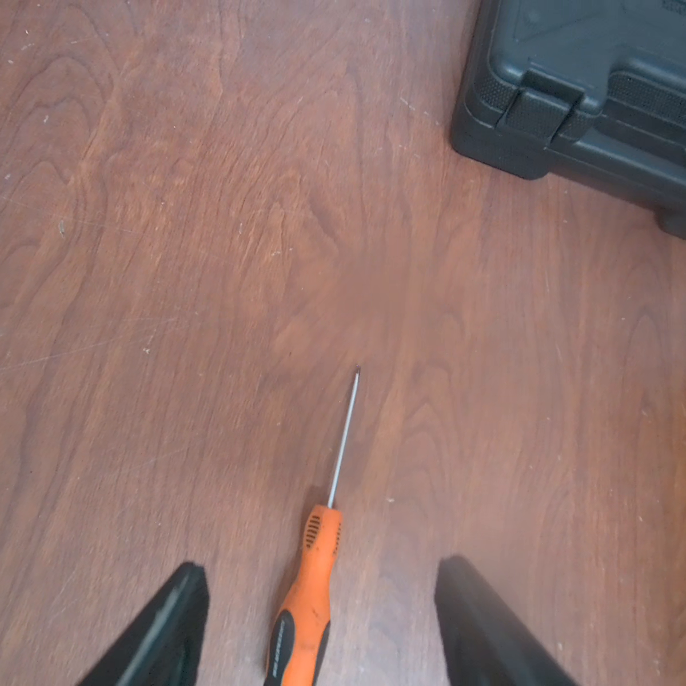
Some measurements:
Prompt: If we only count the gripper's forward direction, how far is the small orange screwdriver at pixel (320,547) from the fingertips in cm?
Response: Around 6.2 cm to go.

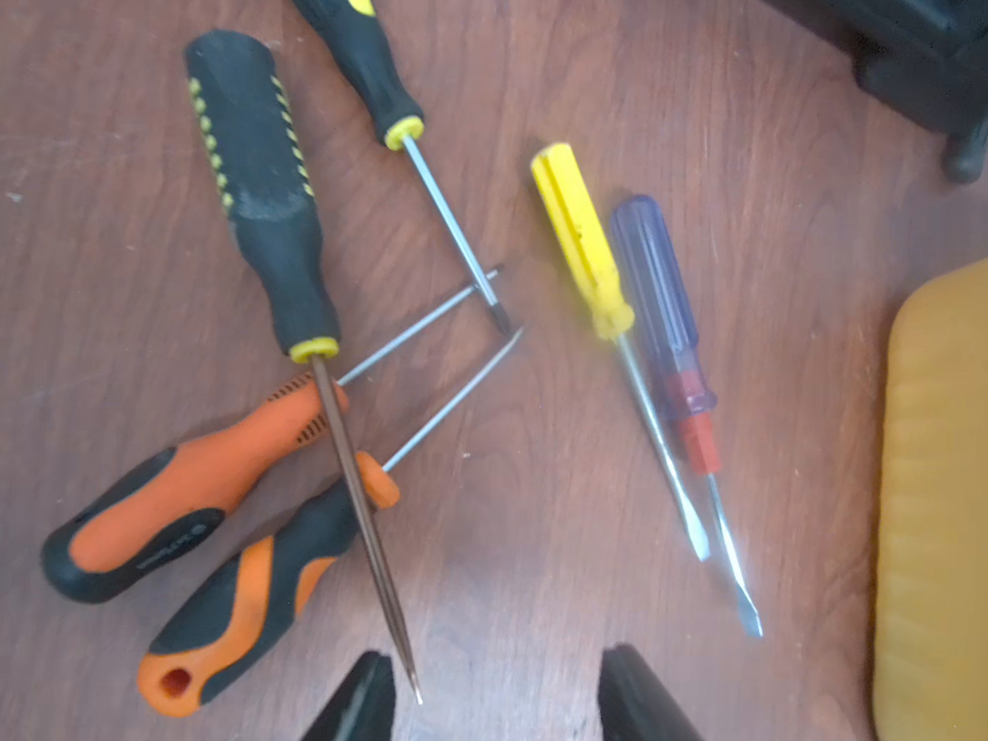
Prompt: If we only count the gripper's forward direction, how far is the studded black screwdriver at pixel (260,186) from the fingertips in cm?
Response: Around 8.1 cm to go.

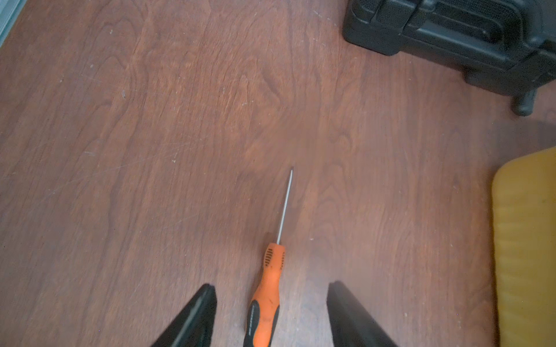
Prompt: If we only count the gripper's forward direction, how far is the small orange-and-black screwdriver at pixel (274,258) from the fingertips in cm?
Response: Around 5.9 cm to go.

